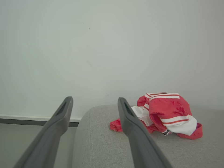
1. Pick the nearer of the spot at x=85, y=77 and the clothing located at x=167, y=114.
The clothing located at x=167, y=114 is closer.
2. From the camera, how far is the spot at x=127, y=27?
56.1 centimeters.
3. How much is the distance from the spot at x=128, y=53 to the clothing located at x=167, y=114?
About 42.4 centimeters.
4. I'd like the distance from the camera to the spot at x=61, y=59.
The depth is 54.8 centimeters.
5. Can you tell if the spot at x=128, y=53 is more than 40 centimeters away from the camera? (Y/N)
Y
